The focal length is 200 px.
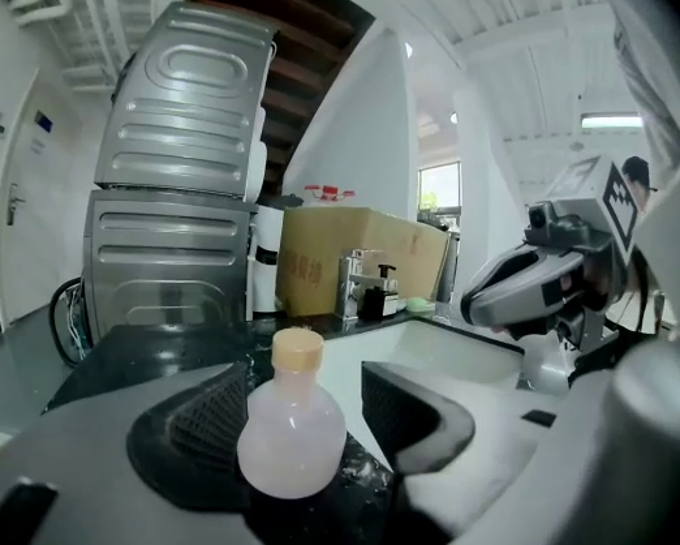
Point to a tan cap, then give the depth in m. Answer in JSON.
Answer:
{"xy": [297, 350], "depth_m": 0.112}

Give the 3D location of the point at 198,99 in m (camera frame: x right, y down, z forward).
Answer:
(-0.414, -0.540, 0.388)

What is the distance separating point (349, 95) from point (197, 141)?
1.487m

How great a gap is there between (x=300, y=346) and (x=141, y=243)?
0.592m

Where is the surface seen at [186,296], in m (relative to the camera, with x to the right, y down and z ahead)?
(-0.454, 0.076, 0.482)

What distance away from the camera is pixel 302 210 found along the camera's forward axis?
2.447 ft

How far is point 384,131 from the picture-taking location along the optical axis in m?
1.097

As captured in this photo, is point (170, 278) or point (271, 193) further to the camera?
point (271, 193)

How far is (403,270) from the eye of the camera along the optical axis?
663mm

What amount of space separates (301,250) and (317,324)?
1.263 feet

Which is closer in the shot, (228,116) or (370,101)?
(228,116)

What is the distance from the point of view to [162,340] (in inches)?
8.75

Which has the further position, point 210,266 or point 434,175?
point 434,175

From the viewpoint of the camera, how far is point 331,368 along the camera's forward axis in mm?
288

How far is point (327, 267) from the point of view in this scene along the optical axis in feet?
2.032

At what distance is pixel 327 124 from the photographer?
1560mm

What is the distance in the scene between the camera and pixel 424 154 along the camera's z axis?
3723mm

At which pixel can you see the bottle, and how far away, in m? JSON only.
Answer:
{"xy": [289, 437], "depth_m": 0.109}

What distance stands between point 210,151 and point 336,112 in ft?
4.909
